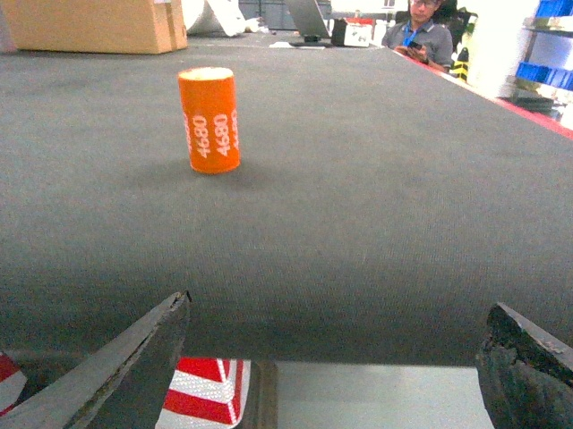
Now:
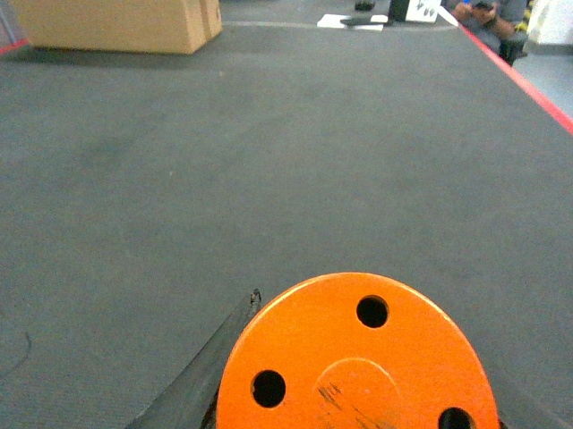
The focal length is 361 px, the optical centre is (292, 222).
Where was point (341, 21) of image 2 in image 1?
[290, 44]
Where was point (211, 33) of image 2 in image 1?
[177, 44]
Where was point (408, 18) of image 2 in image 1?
[346, 43]
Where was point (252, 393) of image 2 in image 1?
out of view
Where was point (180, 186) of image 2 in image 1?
[134, 94]
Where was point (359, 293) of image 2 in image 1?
moved
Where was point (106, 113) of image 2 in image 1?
[78, 73]
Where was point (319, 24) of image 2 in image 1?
[270, 46]
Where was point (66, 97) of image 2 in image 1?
[44, 67]
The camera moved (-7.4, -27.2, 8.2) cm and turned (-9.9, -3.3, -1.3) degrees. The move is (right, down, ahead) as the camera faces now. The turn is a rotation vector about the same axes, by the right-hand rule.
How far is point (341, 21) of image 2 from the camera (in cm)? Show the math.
Match in image 1: (290, 44)
Lens distortion: small
Without the rotation = (290, 44) rotated by (9.9, 3.3, 1.3) degrees = (317, -42)
Parallax in y = -42 - 21 = -63 px
Pixels from centre = -42 - 222 = -264 px
Depth = (focal length · move down - pixels from centre · move ahead) / parallax = (361 · (-27.2) - (-264) · 8.2) / (-63) = (-9819.2 - (-2164.8)) / (-63) = -7654.4 / (-63) = 121.5 cm
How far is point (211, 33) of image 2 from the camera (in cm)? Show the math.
Match in image 1: (177, 44)
Lens distortion: small
Without the rotation = (177, 44) rotated by (9.9, 3.3, 1.3) degrees = (193, -40)
Parallax in y = -40 - 33 = -73 px
Pixels from centre = -40 - 222 = -262 px
Depth = (focal length · move down - pixels from centre · move ahead) / parallax = (361 · (-27.2) - (-262) · 8.2) / (-73) = (-9819.2 - (-2148.4)) / (-73) = -7670.8 / (-73) = 105.1 cm
